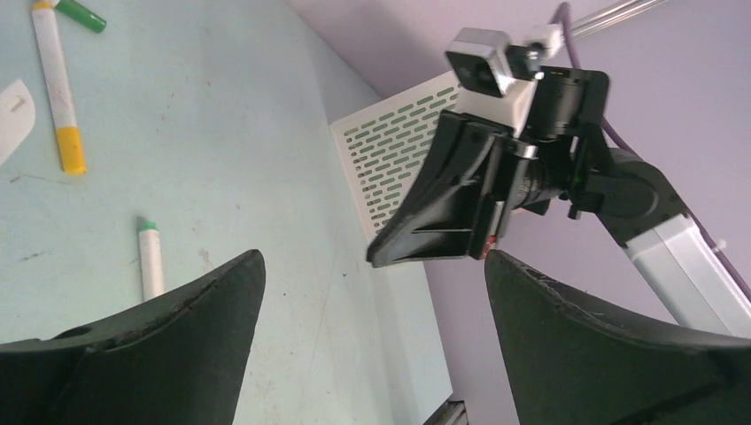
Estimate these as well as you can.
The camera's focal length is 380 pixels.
Direction to move the gripper sideways, toward the teal-capped marker at (92, 24): left.
Considering only the image's vertical axis, the way the teal-capped marker at (92, 24) lies from the white marker at (152, 274) is up.
Direction to move the gripper sideways, toward the white marker at (152, 274): left.
